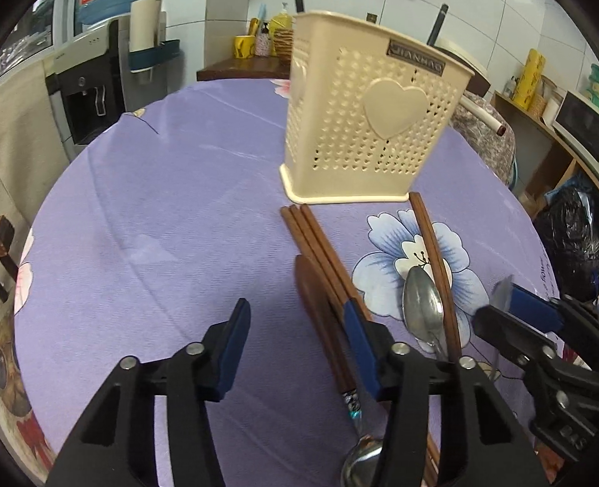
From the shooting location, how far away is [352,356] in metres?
0.128

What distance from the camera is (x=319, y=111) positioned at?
0.137 m

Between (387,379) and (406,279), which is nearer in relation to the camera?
(387,379)

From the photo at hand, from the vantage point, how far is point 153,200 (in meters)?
0.182

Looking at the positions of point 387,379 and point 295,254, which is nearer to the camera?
point 387,379

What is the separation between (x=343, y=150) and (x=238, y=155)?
0.123 metres

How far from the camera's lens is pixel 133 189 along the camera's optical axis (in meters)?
0.187

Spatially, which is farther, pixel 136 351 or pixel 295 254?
pixel 295 254

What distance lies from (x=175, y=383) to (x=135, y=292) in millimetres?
105

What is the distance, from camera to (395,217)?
8.21 inches

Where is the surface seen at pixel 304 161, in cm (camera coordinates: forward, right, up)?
(17.2, 0.4, 6.2)

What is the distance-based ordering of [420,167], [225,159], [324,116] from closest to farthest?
[324,116] → [420,167] → [225,159]

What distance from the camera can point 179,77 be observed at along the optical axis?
0.607 m

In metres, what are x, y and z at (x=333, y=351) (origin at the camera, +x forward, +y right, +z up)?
(0.127, 0.020, -0.063)

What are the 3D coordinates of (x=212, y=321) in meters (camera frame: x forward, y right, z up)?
(0.130, -0.052, -0.047)

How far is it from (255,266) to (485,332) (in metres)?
0.147

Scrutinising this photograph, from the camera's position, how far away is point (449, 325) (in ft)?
0.473

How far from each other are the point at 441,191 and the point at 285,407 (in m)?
0.282

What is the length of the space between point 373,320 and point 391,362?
7.8 cm

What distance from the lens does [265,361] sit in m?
0.121

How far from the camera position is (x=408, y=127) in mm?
157

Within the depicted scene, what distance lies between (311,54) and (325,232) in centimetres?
13.1

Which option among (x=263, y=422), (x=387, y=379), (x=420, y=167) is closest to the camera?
(x=387, y=379)
